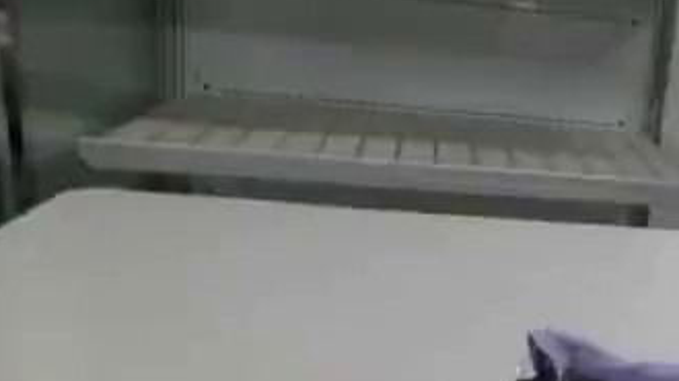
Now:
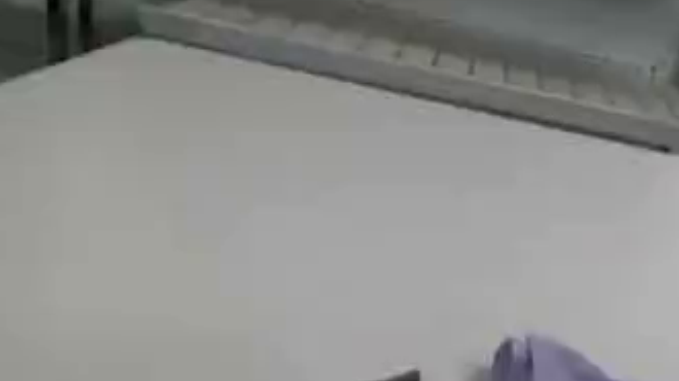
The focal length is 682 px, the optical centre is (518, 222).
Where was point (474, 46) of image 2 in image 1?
[436, 127]
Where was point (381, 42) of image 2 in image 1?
[340, 140]
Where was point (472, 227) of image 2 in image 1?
[468, 374]
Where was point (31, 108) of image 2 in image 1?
out of view
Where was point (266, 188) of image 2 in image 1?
[223, 368]
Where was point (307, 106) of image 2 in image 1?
[265, 243]
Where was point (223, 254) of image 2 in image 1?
out of view
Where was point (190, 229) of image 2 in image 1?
out of view
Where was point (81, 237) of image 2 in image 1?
out of view
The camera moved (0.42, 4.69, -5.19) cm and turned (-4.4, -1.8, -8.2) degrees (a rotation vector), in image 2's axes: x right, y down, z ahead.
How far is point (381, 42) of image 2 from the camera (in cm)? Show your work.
In image 1: (340, 140)
Lens distortion: small
Corrected for the turn = (340, 140) rotated by (4.4, 1.8, 8.2) degrees = (378, 64)
Disparity in y = 64 - 42 = 22 px
Pixels from centre = 64 - 222 = -158 px
Depth = (focal length · move down - pixels from centre · move ahead) / disparity = (682 · 4.69 - (-158) · (-5.19)) / 22 = (3198.58 - 820.02) / 22 = 2378.56 / 22 = 108.1 cm
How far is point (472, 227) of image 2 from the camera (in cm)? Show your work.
In image 1: (468, 374)
Lens distortion: small
Corrected for the turn = (468, 374) rotated by (4.4, 1.8, 8.2) degrees = (473, 313)
Disparity in y = 313 - 227 = 86 px
Pixels from centre = 313 - 222 = 91 px
Depth = (focal length · move down - pixels from centre · move ahead) / disparity = (682 · 4.69 - 91 · (-5.19)) / 86 = (3198.58 - (-472.29)) / 86 = 3670.87 / 86 = 42.7 cm
